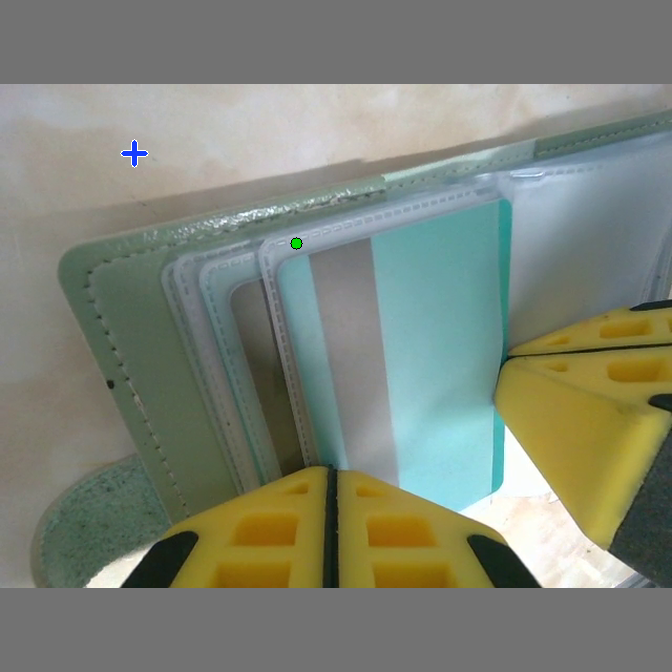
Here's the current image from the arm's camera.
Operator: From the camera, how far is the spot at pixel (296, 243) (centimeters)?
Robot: About 7.4 centimeters from the camera.
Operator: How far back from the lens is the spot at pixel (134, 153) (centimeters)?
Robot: Looks like 6.5 centimeters.
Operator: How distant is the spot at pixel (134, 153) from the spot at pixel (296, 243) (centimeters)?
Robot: ~2.9 centimeters
